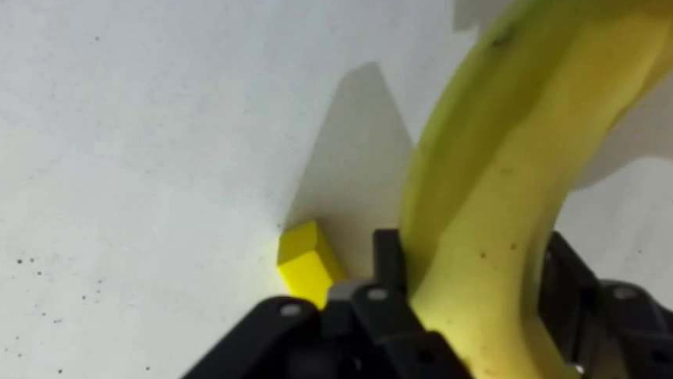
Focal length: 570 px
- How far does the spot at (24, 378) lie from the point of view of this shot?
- Around 215 millimeters.
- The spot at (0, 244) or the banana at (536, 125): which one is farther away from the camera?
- The spot at (0, 244).
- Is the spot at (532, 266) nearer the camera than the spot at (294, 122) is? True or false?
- True.
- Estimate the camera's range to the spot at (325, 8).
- Around 187 millimeters.
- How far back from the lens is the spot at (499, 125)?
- Around 137 millimeters.
